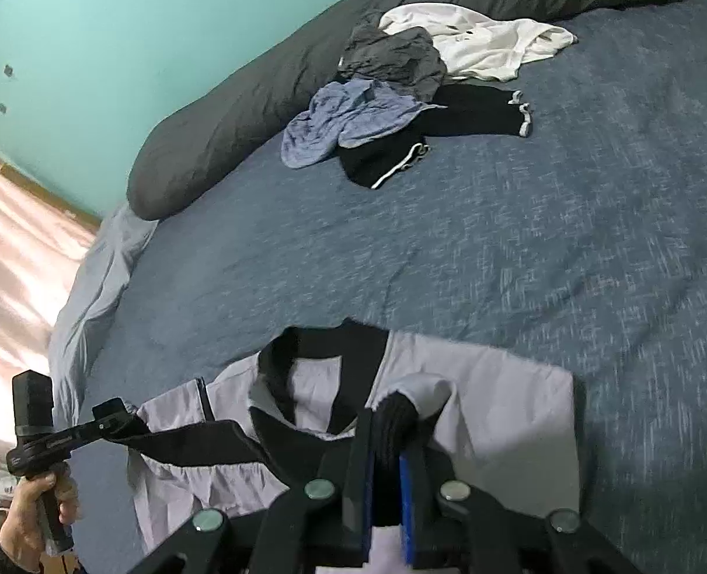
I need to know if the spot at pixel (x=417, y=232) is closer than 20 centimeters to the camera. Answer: No.
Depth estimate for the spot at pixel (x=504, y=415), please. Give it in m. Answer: About 0.206 meters from the camera.
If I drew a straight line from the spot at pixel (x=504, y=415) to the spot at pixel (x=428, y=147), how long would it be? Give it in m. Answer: About 0.374 meters apart.
